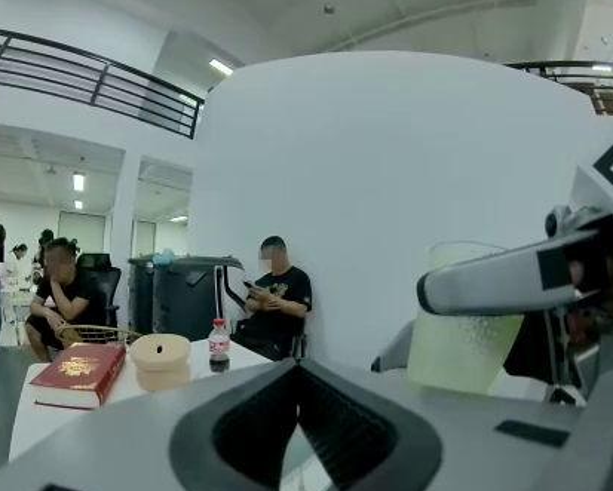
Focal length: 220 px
Query: Who's farther from the camera here, the surface at x=419, y=266 or the surface at x=309, y=313?
Result: The surface at x=309, y=313.
Query: how far away is the surface at x=97, y=239 from the camera in this shot
I need it in m.
Result: About 4.80 m.
Query: For the log: distance between the surface at x=318, y=254 and the surface at x=419, y=266? I need it in m.
Result: About 0.69 m.
